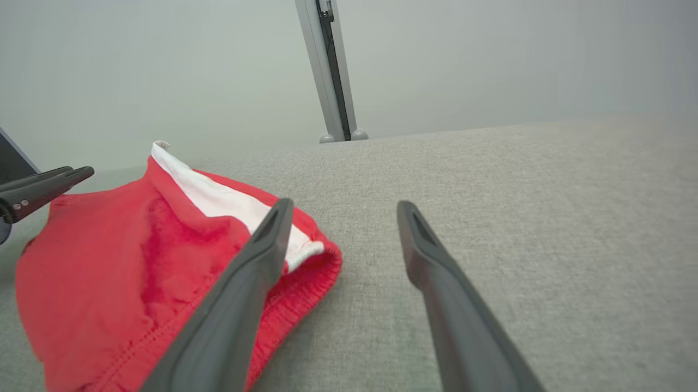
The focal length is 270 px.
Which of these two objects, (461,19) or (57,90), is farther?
(57,90)

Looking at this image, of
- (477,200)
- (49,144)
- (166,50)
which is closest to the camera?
(477,200)

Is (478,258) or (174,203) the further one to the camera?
(174,203)

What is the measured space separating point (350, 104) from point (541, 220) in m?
0.48

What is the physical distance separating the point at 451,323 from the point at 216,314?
0.179 ft

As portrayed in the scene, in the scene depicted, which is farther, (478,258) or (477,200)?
(477,200)

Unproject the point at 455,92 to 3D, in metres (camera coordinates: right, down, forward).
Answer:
(0.220, -0.206, 0.542)

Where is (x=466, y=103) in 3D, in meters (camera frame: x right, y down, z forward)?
(0.246, -0.188, 0.550)

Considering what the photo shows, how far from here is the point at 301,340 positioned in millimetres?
133

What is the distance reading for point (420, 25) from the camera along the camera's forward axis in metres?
0.48

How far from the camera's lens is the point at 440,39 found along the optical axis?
49.2 cm

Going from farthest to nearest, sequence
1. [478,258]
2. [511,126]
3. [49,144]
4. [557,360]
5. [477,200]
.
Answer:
[49,144], [511,126], [477,200], [478,258], [557,360]

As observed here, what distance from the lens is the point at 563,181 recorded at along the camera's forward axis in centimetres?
19.3

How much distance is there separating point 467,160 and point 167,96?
676mm

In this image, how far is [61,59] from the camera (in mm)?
587

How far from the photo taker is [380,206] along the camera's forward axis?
0.20 meters

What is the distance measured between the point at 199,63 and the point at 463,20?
0.53m

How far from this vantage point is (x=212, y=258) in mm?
189

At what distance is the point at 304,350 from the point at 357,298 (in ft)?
0.12

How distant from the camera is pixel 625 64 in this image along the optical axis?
463 mm

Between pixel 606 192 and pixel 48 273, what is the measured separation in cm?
42.1

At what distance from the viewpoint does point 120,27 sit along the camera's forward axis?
53.5 cm

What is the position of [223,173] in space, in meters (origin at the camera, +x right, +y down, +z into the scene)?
(-0.142, -0.023, 0.307)
